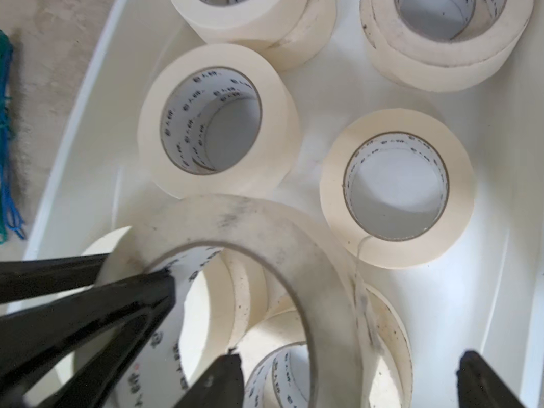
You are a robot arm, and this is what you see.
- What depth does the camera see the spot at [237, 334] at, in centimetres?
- 27.1 cm
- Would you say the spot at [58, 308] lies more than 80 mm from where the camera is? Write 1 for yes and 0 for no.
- 1
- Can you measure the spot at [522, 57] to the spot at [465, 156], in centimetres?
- 8.3 cm
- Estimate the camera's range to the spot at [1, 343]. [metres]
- 0.103 m
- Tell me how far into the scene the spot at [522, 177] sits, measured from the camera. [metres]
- 0.198 m
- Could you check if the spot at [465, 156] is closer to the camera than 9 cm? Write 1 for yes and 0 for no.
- 0
